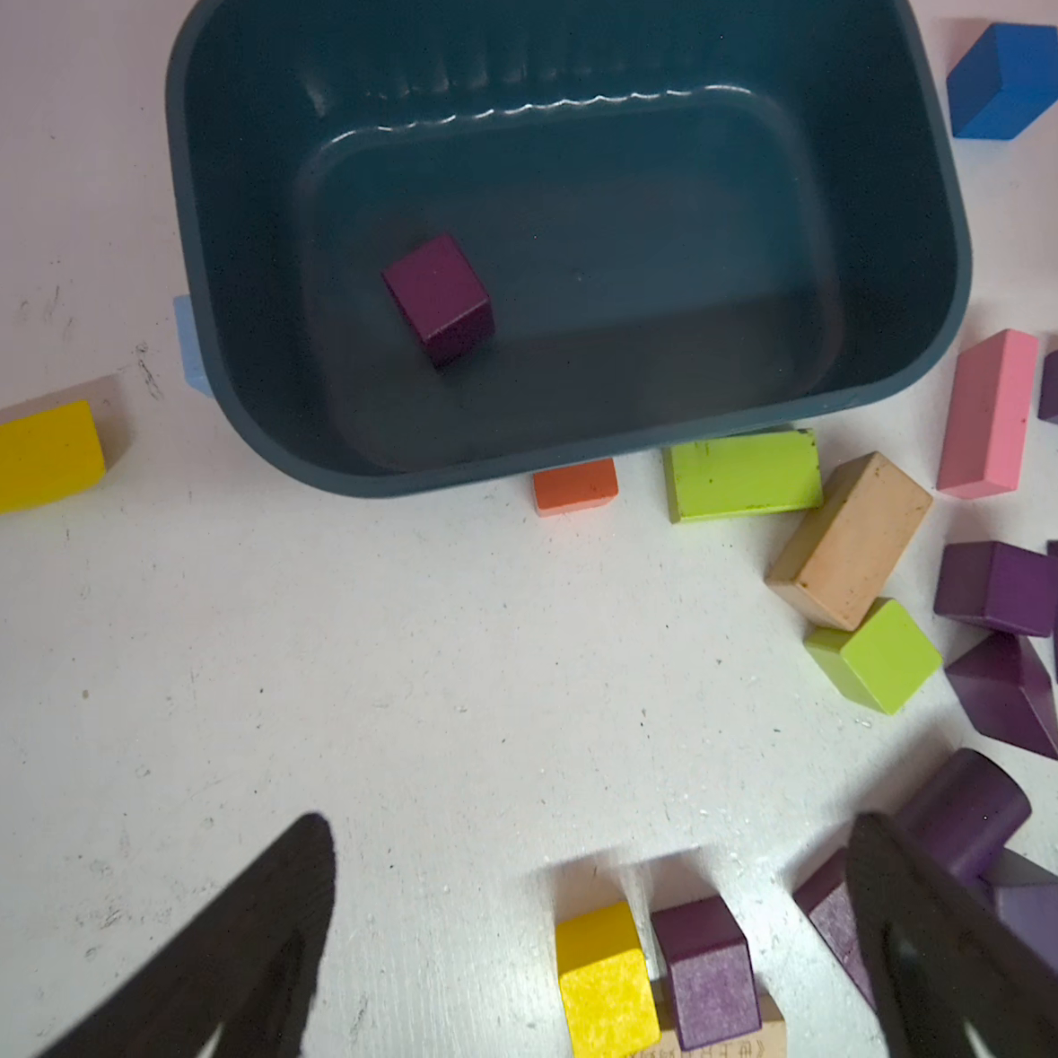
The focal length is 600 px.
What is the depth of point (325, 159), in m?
0.237
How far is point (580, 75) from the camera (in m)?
0.243
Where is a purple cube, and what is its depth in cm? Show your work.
Pixel: (706, 968)
Opposite edges: (665, 982), (751, 961)
Span in pixels = sqrt((751 - 665)^2 + (982 - 961)^2) = 89 px
Physical span: about 3.0 cm
Distance from the camera = focal length * physical span / span in pixels = 600 * 3.0 / 89 = 20.2 cm
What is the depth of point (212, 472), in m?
0.229
